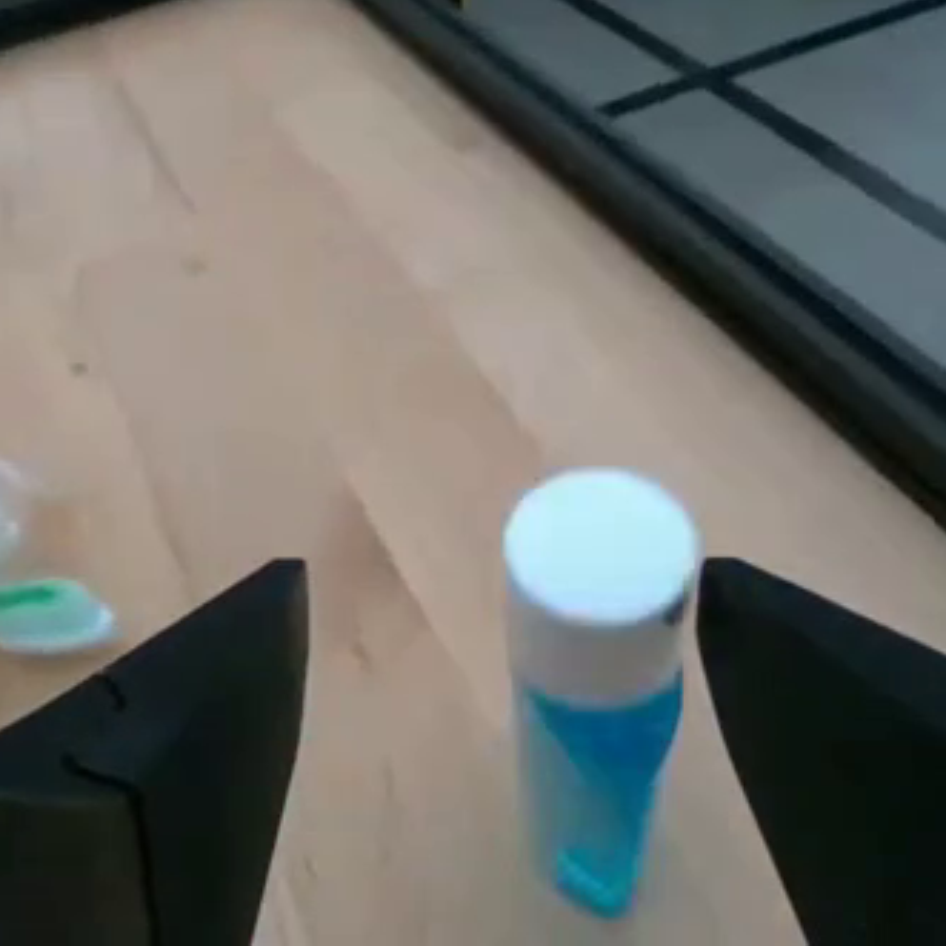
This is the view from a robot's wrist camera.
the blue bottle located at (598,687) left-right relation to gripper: right
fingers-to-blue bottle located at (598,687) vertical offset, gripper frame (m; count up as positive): -0.011
